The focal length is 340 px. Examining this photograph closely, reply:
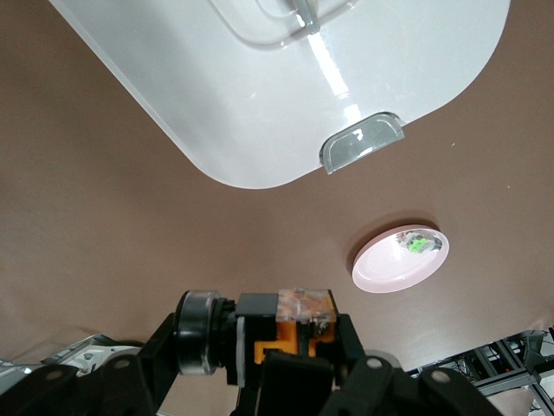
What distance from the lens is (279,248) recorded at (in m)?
0.56

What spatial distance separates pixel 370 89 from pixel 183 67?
0.403 ft

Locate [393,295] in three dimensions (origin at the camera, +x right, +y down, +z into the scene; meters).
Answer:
(0.248, 0.182, 0.730)

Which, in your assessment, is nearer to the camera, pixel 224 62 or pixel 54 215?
pixel 224 62

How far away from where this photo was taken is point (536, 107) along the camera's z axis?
0.45 m

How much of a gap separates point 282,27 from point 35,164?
347 millimetres

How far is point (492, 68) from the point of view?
40.1 centimetres

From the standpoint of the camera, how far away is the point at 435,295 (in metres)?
0.76

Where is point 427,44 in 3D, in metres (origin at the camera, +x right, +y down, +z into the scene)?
(0.095, -0.107, 0.213)

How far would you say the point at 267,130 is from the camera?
23.6 cm

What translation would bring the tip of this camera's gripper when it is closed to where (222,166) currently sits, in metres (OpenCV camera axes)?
(-0.033, -0.096, 0.085)

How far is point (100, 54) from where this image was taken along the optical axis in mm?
188

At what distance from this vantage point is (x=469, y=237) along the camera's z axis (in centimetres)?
62.9

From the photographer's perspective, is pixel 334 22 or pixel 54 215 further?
pixel 54 215

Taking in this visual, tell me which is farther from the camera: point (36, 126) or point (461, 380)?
point (36, 126)

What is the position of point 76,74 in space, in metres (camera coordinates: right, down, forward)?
(-0.201, -0.136, 0.329)

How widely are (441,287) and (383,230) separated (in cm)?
28.3

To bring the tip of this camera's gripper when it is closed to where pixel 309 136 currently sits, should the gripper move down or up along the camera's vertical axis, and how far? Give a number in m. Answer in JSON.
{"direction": "up", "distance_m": 0.117}

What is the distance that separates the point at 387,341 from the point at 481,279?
0.29 metres

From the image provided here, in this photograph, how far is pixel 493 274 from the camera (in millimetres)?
742

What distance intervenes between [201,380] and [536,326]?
98.8 centimetres

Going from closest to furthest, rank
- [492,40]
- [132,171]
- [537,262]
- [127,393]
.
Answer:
[127,393]
[492,40]
[132,171]
[537,262]

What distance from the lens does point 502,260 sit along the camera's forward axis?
707 mm

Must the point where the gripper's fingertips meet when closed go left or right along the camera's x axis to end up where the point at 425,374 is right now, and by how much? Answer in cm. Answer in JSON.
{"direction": "right", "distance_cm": 5.6}

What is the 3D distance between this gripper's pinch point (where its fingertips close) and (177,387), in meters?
0.85

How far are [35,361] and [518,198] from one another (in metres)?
0.97

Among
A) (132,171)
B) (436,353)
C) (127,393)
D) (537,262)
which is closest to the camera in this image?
(127,393)
